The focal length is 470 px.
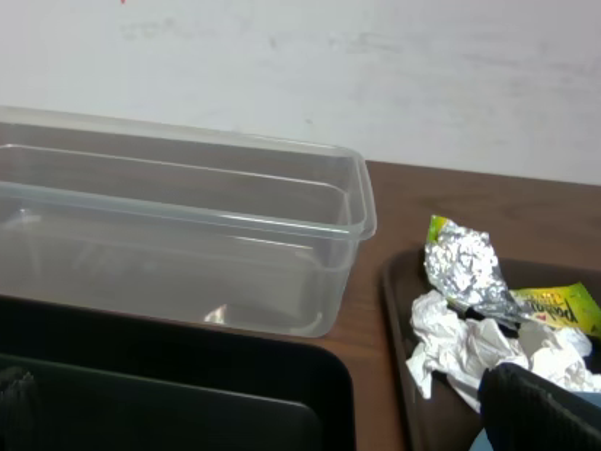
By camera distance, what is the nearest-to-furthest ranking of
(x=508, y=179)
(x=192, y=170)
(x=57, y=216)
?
(x=57, y=216), (x=192, y=170), (x=508, y=179)

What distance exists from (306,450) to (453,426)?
0.303 ft

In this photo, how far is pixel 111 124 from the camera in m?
0.384

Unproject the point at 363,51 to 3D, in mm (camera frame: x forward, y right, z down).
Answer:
(559, 72, -203)

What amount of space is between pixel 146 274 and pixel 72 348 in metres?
0.068

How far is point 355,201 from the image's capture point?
1.120 ft

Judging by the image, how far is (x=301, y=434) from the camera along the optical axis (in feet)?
0.888

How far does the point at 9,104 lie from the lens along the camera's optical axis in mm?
582

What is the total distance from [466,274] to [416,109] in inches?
11.40

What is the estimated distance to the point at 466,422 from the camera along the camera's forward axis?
0.970 ft

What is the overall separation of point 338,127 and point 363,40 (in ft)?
0.353

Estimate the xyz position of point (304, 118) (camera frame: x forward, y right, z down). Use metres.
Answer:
(0.599, 0.004, -0.135)

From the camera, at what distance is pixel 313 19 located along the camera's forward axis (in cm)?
53.9

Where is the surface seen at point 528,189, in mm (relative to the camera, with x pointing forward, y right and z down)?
(609, 281, -44)

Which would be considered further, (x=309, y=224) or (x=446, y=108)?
(x=446, y=108)

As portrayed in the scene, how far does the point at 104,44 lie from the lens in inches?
21.55

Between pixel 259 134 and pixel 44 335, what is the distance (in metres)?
0.395

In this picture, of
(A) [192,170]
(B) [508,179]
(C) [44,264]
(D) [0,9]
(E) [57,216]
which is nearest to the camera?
(E) [57,216]

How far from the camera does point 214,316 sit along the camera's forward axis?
33.3 cm

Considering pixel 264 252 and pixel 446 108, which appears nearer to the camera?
pixel 264 252

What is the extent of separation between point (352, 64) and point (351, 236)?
342 mm

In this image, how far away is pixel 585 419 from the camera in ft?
0.233

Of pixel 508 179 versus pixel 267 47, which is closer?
pixel 267 47
